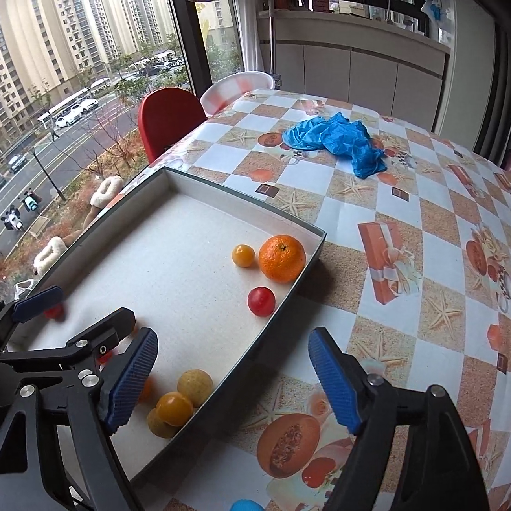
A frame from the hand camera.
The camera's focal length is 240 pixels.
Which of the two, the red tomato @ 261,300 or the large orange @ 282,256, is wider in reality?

the large orange

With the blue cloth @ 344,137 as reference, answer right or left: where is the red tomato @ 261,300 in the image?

left

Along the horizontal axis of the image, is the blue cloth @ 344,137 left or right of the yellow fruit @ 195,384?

right

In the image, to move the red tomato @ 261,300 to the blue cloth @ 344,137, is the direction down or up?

up

